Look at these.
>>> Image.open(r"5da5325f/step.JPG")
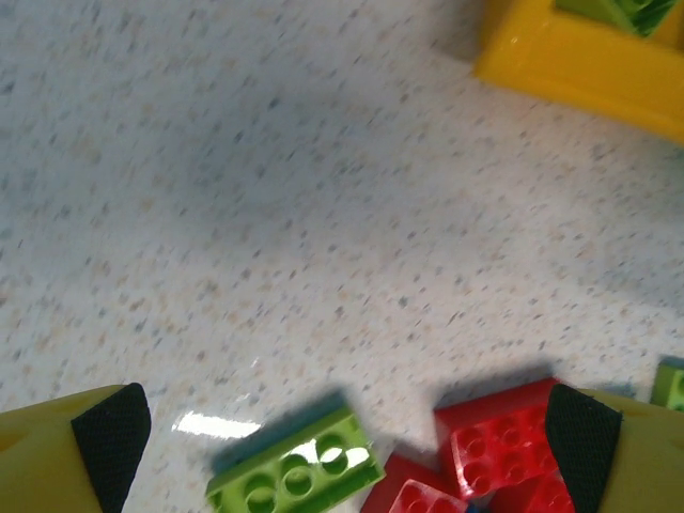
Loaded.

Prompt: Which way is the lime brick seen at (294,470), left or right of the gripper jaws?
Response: Left

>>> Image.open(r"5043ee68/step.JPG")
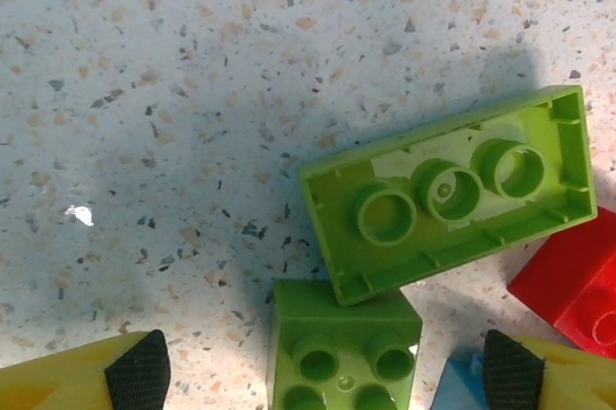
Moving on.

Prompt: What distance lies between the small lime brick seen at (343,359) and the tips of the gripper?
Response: 0.7cm

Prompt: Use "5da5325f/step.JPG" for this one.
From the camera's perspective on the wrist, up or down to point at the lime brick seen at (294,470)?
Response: Down

